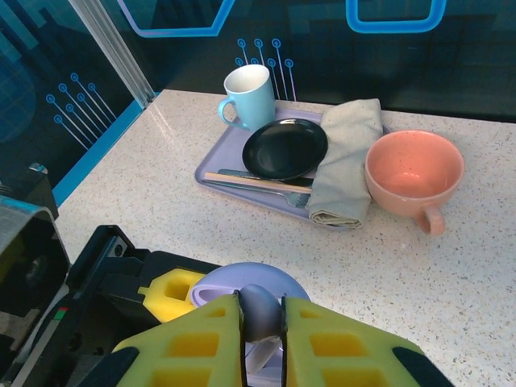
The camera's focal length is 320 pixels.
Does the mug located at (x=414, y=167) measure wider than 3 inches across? Yes
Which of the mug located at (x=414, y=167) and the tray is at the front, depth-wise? The mug
